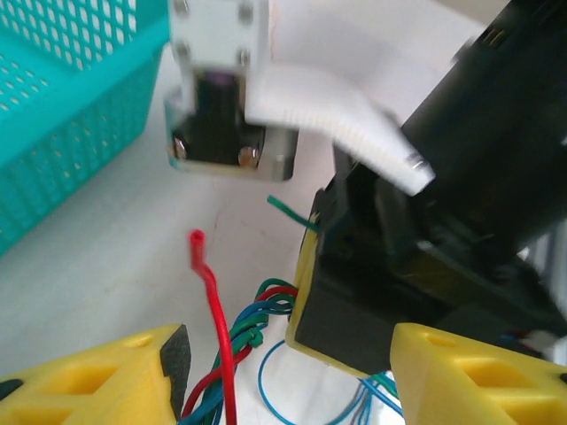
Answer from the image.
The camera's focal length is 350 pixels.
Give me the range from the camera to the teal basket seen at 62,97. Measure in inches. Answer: Looking through the camera, the teal basket seen at 62,97 is about 5.8 in away.
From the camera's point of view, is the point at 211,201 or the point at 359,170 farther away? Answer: Comparing the point at 359,170 with the point at 211,201, the object at greater depth is the point at 211,201.
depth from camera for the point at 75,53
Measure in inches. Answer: The z-distance from the camera to the point at 75,53 is 10.4 in.
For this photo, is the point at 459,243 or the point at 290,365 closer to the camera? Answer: Of the point at 459,243 and the point at 290,365, the one in front from the camera's view is the point at 459,243.
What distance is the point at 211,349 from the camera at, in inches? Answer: From the look of it, the point at 211,349 is 8.1 in from the camera.
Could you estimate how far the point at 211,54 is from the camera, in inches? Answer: Seen from the camera, the point at 211,54 lies at a depth of 3.2 in.
